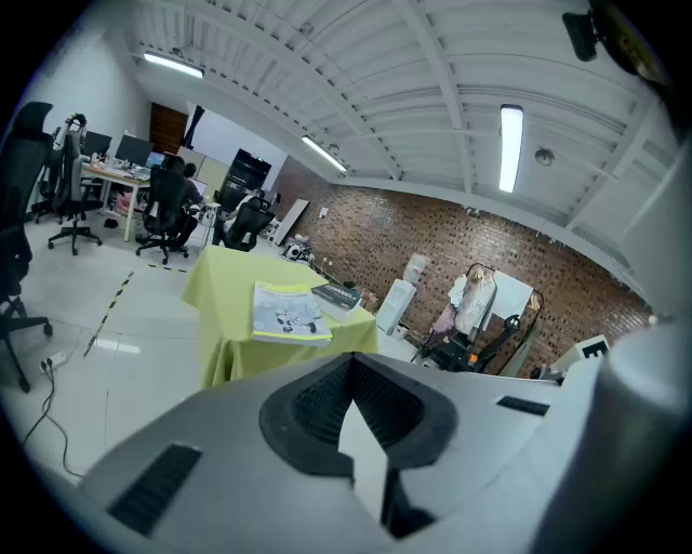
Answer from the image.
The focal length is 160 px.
farther from camera: the spot at pixel (483, 157) or the spot at pixel (335, 237)?

the spot at pixel (335, 237)

Need depth of the spot at pixel (501, 271) from the camera.

1.87 meters

Is the camera more than 1.2 meters away from the spot at pixel (453, 206)?

yes

